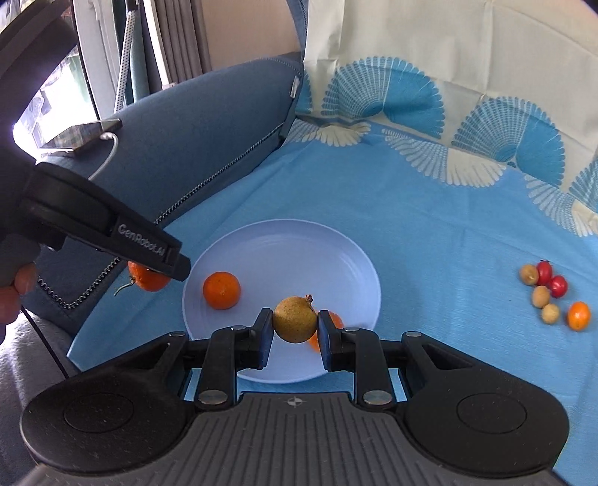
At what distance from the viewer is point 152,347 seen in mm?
79

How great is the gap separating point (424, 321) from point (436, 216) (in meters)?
0.180

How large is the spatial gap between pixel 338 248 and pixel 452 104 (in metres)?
0.402

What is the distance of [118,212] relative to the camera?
0.356ft

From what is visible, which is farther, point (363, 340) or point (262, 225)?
point (262, 225)

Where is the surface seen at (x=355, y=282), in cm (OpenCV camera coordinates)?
(6.2, 3.3, 29.1)

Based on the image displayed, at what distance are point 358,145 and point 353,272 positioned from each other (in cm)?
32.5

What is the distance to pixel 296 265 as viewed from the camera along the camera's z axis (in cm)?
31.4

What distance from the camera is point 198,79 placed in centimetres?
43.3

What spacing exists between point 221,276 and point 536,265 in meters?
0.403

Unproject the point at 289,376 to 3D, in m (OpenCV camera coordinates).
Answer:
(-0.006, 0.106, 0.222)

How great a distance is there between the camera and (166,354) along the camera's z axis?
75mm

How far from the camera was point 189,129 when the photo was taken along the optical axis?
1.161ft

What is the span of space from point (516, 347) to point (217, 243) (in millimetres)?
366

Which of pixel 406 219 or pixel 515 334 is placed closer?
pixel 515 334

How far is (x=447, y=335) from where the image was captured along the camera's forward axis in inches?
9.89

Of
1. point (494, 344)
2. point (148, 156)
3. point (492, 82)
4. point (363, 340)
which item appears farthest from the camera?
point (492, 82)

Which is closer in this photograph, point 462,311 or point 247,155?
point 462,311

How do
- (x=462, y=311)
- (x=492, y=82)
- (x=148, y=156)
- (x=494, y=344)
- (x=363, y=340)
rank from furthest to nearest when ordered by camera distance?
(x=492, y=82), (x=148, y=156), (x=462, y=311), (x=494, y=344), (x=363, y=340)

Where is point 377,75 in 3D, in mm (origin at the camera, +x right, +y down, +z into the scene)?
(164, -356, 472)

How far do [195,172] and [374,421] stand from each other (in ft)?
1.307

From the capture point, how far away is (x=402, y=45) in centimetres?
41.4

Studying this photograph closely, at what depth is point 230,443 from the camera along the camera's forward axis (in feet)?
0.140
